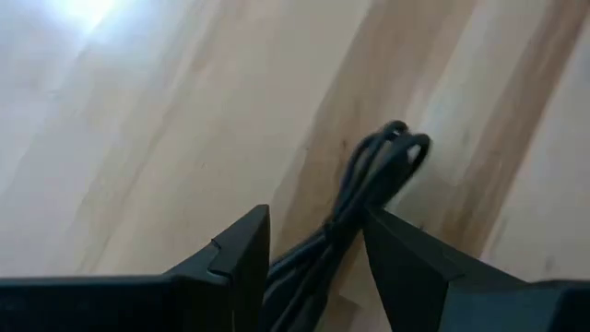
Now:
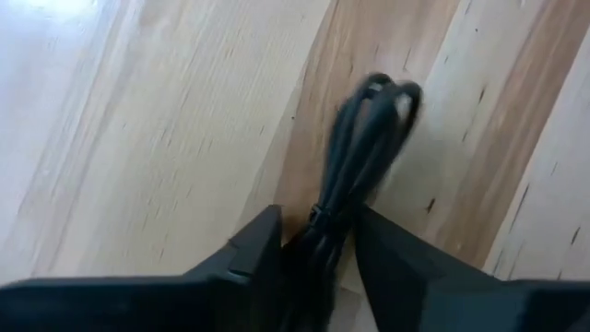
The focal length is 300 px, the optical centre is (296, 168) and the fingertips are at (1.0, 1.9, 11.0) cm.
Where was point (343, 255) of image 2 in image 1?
[340, 267]
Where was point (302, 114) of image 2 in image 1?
[315, 146]
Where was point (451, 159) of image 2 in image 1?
[438, 192]
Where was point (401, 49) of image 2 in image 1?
[400, 98]
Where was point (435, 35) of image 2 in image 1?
[427, 87]
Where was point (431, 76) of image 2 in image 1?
[423, 122]
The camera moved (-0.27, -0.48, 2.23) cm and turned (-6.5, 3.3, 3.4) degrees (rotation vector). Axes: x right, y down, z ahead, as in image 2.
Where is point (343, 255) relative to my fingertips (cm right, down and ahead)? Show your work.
Match in image 1: (340, 267)
Lens distortion: small
Without the rotation = (340, 267) rotated by (6.5, -3.3, -3.4) degrees = (326, 228)
Disparity in y = 228 - 255 = -27 px
Pixels from centre = 228 - 168 = 60 px
Depth = (focal length * move down - pixels from centre * move ahead) / disparity = (300 * (-0.48) - 60 * 2.23) / (-27) = (-144 - 133.8) / (-27) = -277.8 / (-27) = 10.3 cm
Right of the camera = (x - centre x) * depth / focal length = (343 - 296) * 10.3 / 300 = 1.6 cm
Down from the camera = (y - centre y) * depth / focal length = (255 - 168) * 10.3 / 300 = 3.0 cm
Offset = (right, down, depth) - fingertips = (1.6, 3.0, 10.3) - (1.0, 1.9, 11.0) = (0.6, 1.1, -0.7) cm
Between the fingers? yes
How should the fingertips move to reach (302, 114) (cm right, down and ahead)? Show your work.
Match in image 1: (315, 146)
Lens distortion: small
Without the rotation = (315, 146) rotated by (6.5, -3.3, -3.4) degrees = (295, 111)
Disparity in x = 295 - 302 = -7 px, too small to triangulate
Estimated depth ≈ 11.3 cm
Right of the camera = (x - centre x) * depth / focal length = (302 - 296) * 11.3 / 300 = 0.2 cm
Down from the camera = (y - centre y) * depth / focal length = (114 - 168) * 11.3 / 300 = -2.0 cm
Offset = (right, down, depth) - fingertips = (0.2, -2.0, 11.3) - (1.0, 1.9, 11.0) = (-0.8, -3.9, 0.3) cm
Between the fingers? no
